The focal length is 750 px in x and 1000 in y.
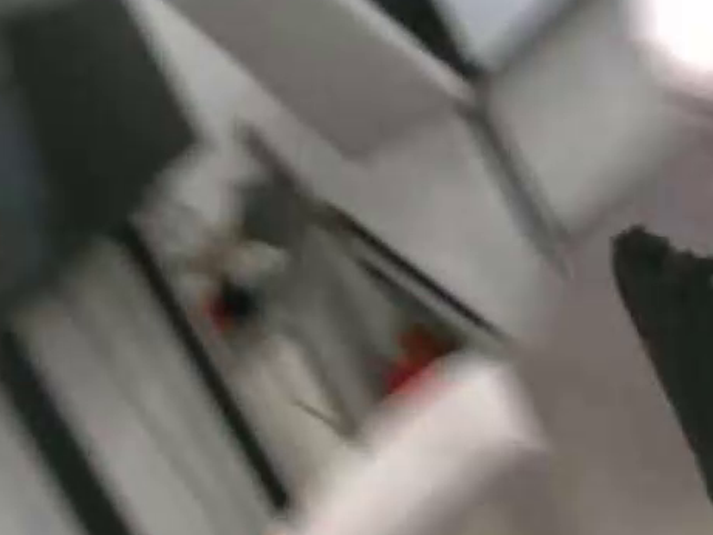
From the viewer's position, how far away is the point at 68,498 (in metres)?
0.817

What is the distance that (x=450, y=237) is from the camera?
273.4 cm

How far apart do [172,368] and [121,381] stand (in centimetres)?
15.3

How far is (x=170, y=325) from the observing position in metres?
1.327

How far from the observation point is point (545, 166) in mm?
2734

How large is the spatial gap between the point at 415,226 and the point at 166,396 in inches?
62.75

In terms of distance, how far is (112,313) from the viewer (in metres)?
1.198

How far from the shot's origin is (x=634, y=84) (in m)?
2.709

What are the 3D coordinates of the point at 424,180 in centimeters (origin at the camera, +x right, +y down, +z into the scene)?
(22.3, -23.2, 269.3)

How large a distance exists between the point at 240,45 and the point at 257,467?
2.300 ft

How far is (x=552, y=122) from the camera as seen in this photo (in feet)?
8.971

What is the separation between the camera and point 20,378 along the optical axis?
2.557 feet

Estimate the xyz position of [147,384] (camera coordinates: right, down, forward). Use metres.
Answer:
(-0.347, 0.144, 1.210)

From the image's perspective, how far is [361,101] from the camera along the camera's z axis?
1.680 metres

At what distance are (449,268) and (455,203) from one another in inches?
6.77

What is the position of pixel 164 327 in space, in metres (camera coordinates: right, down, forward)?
(-0.348, 0.080, 1.323)
